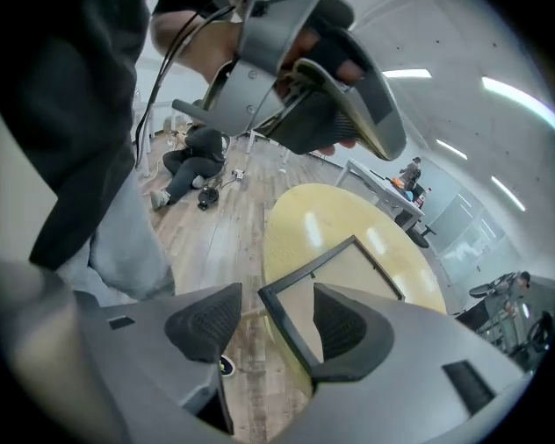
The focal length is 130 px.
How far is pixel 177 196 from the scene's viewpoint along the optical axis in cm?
105.2

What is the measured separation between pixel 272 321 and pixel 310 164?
12.149 feet

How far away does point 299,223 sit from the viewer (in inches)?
8.90

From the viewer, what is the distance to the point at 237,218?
1180 mm

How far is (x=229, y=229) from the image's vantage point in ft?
3.515

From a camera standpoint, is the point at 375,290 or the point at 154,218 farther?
the point at 154,218

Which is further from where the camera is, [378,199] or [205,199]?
[205,199]

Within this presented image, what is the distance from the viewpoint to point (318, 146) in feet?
0.392

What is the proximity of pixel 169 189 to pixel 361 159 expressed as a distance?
5.411m

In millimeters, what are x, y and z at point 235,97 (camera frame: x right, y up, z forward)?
(-41, 124, 99)

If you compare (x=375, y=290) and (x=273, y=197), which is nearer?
(x=375, y=290)

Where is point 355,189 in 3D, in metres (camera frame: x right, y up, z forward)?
(2.046, 0.836, 3.166)

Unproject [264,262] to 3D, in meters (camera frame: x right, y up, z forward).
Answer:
(-0.015, -0.048, 0.152)

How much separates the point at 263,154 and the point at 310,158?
6.201ft

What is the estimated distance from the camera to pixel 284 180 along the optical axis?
2.066m

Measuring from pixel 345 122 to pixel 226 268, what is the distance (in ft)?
3.079

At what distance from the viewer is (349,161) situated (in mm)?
1085

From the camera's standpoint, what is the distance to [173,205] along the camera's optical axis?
1.016 metres

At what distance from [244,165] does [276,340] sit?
7.295ft

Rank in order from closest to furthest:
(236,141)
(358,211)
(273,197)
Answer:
(358,211), (273,197), (236,141)

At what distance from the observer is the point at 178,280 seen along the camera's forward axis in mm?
663

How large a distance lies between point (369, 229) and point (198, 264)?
36.73 inches

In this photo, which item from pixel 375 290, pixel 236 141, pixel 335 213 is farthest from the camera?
pixel 236 141
